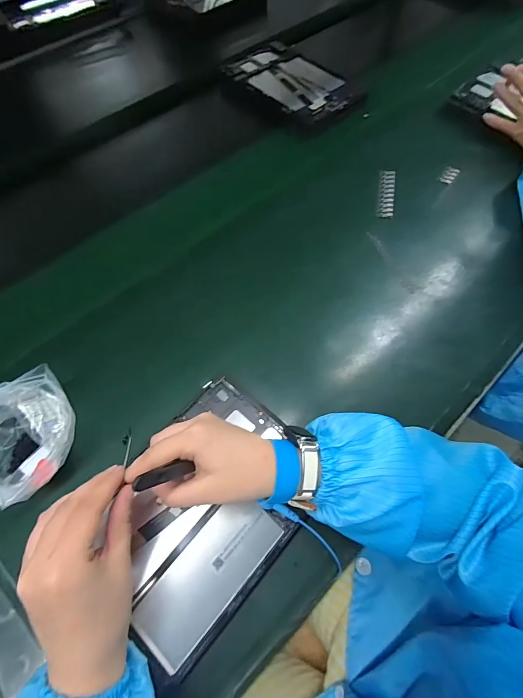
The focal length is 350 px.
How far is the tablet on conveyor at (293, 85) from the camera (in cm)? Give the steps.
Edge pixels: (235, 57), (341, 116)
Real size ≈ 21.9 cm
Size in pixels = √((341 - 235)² + (116 - 57)²) = 121 px
Distance = focal length × real size / size in pixels = 350 × 21.9 / 121 = 63.3 cm
